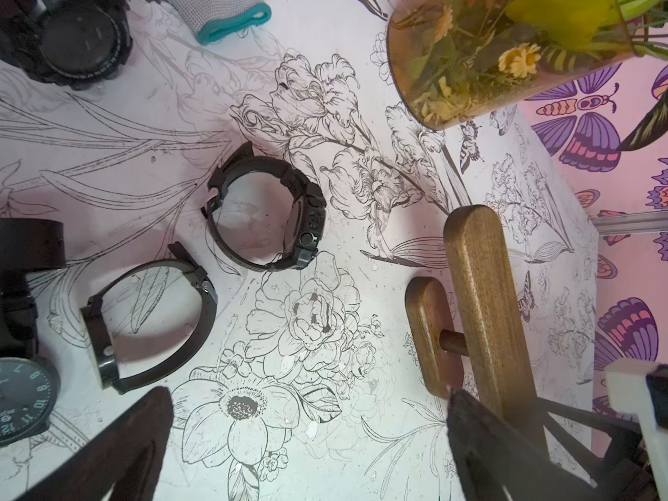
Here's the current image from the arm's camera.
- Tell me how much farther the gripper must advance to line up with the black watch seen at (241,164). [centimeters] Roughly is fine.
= 13
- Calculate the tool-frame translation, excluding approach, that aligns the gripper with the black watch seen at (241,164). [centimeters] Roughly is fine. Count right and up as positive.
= [-5, 5]
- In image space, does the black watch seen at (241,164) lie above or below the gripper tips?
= above
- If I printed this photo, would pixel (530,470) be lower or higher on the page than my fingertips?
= lower
